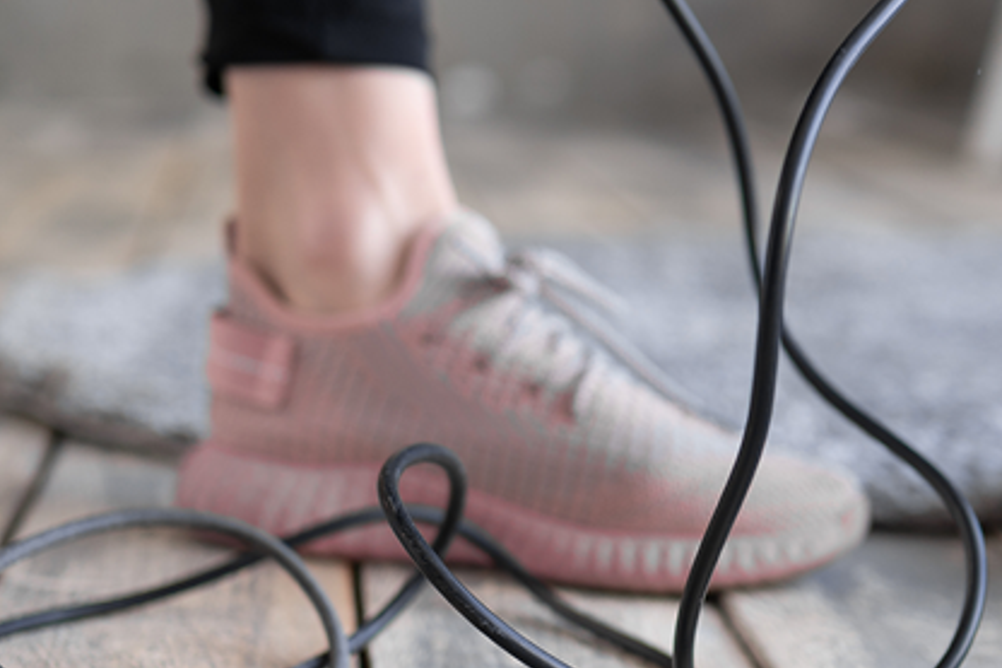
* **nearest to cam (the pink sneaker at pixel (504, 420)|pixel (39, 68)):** the pink sneaker at pixel (504, 420)
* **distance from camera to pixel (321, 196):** 874 millimetres
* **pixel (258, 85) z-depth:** 872 millimetres
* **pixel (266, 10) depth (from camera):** 860 millimetres
